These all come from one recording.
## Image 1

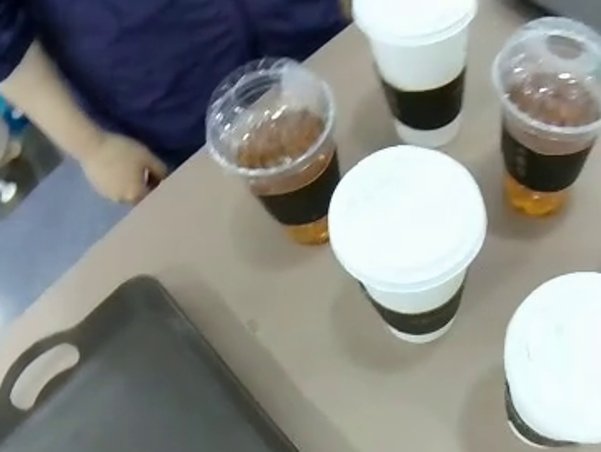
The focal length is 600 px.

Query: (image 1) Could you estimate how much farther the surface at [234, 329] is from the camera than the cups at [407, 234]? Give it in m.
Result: 0.179
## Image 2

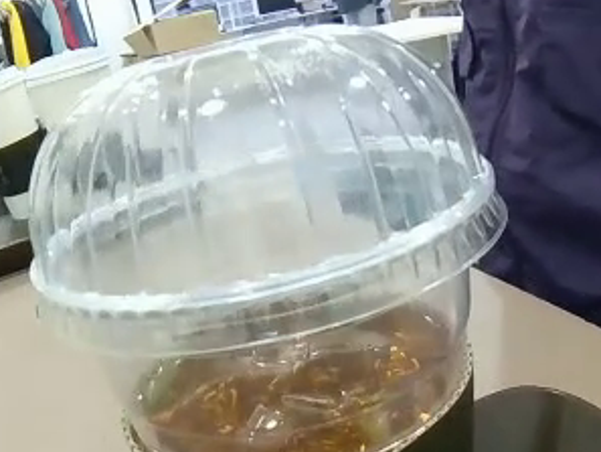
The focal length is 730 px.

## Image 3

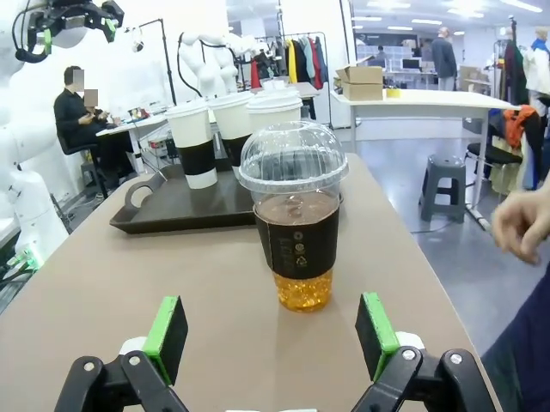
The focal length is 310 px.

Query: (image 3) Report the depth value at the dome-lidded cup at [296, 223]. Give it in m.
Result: 0.241
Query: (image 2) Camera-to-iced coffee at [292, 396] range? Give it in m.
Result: 0.113
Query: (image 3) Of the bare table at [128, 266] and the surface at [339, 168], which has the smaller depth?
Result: surface at [339, 168]
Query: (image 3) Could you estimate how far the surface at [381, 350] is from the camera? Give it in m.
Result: 0.098
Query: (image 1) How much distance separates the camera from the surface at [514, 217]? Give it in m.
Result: 0.496
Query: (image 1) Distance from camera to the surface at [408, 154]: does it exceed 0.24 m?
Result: Yes
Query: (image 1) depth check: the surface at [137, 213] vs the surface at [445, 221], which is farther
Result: surface at [137, 213]
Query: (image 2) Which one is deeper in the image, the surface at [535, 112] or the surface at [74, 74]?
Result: surface at [74, 74]
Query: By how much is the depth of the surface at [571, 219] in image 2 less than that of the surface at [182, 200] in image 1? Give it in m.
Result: 0.098
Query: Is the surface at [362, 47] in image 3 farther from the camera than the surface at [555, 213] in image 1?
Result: Yes
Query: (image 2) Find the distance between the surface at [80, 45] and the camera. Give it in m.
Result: 4.162
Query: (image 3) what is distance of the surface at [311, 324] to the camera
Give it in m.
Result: 0.286
